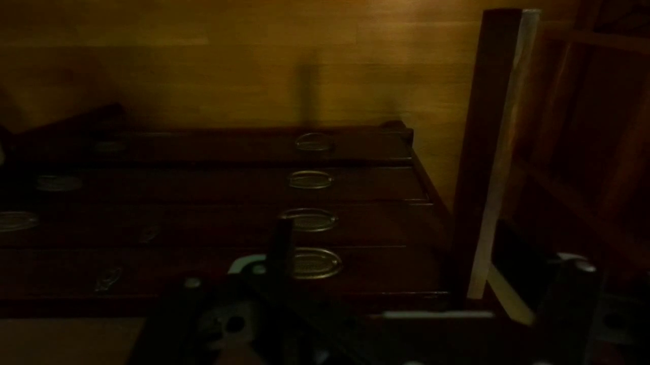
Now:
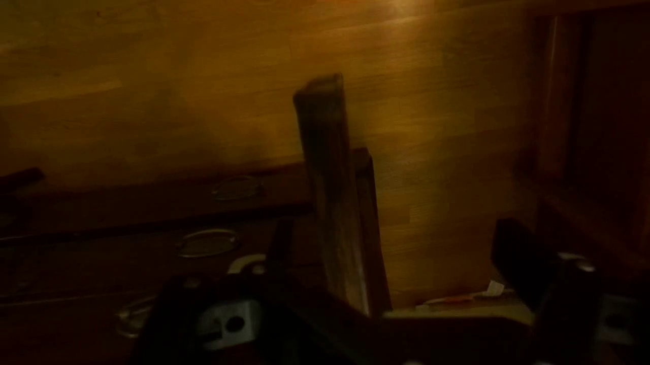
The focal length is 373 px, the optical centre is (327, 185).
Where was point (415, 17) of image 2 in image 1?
[460, 22]
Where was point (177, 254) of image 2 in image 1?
[291, 184]
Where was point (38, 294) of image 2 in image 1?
[200, 201]
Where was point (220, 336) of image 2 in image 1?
on the gripper
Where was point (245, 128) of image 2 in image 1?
[306, 92]
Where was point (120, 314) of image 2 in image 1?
[279, 216]
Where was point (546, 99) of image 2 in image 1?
[549, 102]
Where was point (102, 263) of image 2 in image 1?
[235, 185]
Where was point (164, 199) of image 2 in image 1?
[255, 144]
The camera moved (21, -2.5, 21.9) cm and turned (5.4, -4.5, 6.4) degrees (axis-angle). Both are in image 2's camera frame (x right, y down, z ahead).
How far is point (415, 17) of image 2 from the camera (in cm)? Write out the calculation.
Same point in image 1: (460, 22)
Lens distortion: small
With the camera's turn undone = (460, 22) rotated by (-5.4, 4.5, -6.4) degrees = (471, 43)
Disparity in x = 471 - 415 = 56 px
Pixels from centre = 471 - 327 = 144 px
Depth = (focal length * move right - pixels from centre * move ahead) / disparity = (373 * 21 - 144 * 21.9) / 56 = (7833 - 3153.6) / 56 = 4679.4 / 56 = 83.6 cm
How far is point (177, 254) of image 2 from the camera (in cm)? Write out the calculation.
Same point in image 1: (291, 184)
Lens distortion: small
With the camera's turn undone = (291, 184) rotated by (-5.4, 4.5, -6.4) degrees = (322, 222)
Disparity in x = 322 - 177 = 145 px
Pixels from centre = 322 - 327 = -5 px
Depth = (focal length * move right - pixels from centre * move ahead) / disparity = (373 * 21 - (-5) * 21.9) / 145 = (7833 - (-109.5)) / 145 = 7942.5 / 145 = 54.8 cm
